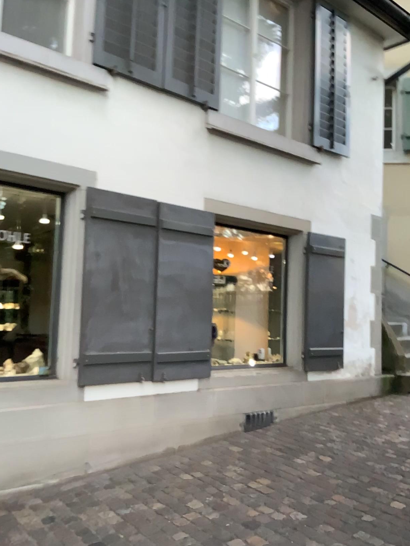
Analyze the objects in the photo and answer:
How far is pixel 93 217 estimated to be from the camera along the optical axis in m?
4.03

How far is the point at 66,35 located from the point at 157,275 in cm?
196

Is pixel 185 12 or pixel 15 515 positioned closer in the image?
pixel 15 515

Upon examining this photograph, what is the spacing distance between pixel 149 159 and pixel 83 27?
1072mm

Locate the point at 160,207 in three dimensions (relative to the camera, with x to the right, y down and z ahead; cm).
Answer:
(-36, -53, 439)

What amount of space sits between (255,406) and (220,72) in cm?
307

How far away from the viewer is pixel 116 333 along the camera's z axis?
4.10 metres

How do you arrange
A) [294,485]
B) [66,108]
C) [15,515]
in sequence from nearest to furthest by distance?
[15,515], [294,485], [66,108]

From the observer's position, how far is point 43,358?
3997 millimetres

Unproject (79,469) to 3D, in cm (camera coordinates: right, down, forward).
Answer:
(-89, 140, 388)

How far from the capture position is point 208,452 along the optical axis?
169 inches

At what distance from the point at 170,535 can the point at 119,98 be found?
3.11 meters

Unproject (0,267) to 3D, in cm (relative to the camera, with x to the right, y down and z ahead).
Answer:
(-149, -4, 399)

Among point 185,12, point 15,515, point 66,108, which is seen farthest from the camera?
point 185,12

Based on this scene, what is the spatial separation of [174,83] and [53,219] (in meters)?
1.54

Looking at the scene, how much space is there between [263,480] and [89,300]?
1772mm

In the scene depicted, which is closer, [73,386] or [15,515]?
[15,515]

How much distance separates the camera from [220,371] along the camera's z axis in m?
4.98

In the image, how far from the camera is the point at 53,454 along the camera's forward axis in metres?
3.75

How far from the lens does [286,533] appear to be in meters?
3.01

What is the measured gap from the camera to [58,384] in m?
3.82

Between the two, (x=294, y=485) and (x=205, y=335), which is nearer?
(x=294, y=485)

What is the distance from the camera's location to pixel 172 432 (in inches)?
175
